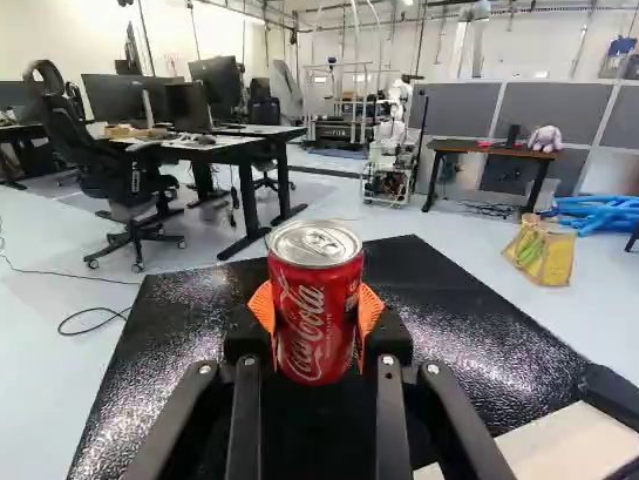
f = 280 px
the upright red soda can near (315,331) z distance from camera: 0.17m.
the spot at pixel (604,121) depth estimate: 2.54m.
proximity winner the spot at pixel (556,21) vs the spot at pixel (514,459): The spot at pixel (514,459).
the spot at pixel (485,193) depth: 3.11m.
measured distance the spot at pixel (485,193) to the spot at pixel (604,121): 1.11m.
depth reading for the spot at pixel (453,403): 0.11m.
